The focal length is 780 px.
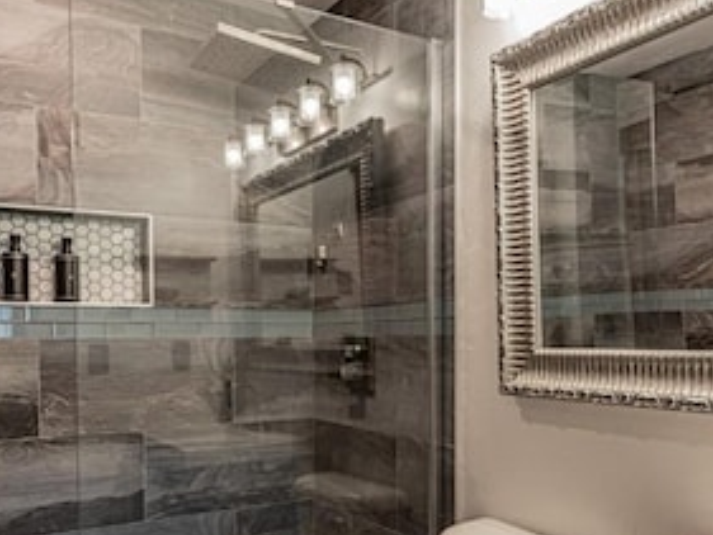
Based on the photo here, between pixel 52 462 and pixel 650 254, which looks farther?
pixel 52 462

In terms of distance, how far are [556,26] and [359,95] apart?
0.69 meters

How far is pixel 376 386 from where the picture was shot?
2.20m

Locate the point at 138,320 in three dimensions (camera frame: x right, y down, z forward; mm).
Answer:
(-605, 158, 2225)

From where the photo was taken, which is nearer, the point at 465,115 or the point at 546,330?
the point at 546,330

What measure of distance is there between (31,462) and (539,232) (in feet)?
5.24

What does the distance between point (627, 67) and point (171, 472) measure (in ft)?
5.31

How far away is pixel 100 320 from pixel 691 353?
5.27ft

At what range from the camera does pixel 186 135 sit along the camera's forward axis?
223cm

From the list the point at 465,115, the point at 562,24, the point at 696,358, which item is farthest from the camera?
the point at 465,115

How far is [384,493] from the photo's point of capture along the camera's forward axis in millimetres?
2186

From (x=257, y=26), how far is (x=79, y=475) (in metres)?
1.38

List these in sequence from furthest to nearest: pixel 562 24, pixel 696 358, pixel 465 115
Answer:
pixel 465 115 > pixel 562 24 > pixel 696 358

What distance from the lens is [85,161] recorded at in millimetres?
2285

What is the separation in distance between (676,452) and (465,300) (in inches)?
29.3

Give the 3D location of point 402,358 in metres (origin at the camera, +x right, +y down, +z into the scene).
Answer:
(0.13, 0.26, 2.16)

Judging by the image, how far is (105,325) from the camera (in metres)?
2.25

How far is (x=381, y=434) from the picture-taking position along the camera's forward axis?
2.18 meters

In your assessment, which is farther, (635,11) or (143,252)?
(143,252)

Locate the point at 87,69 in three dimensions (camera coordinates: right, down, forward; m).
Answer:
(-0.73, -0.53, 2.27)

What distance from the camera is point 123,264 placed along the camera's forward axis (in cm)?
233

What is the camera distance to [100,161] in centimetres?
226

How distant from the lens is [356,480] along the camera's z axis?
2.23 metres
